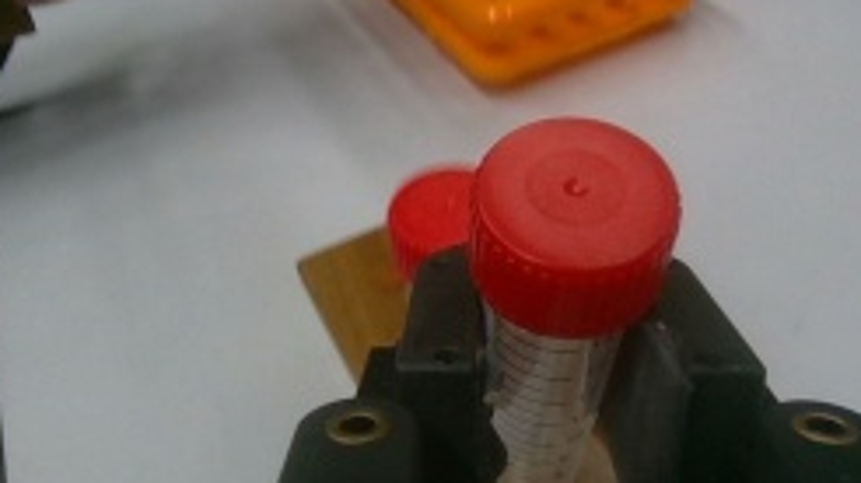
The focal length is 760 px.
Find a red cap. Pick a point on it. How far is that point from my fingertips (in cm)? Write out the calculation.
Where the fingertips would meet: at (530, 326), depth ≈ 11.2 cm
Red cap: at (572, 187), depth ≈ 7.8 cm
Forward = object depth − fingertip depth = 7.8 − 11.2 = -3.4 cm
Right of the fingertips ≈ 0.2 cm
Down from the fingertips ≈ -1.7 cm
Distance = √(forward² + right² + down²) = √((-3.4)² + 0.2² + (-1.7)²) = 3.8 cm
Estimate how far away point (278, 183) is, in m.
0.338
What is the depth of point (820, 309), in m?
0.261
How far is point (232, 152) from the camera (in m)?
0.358
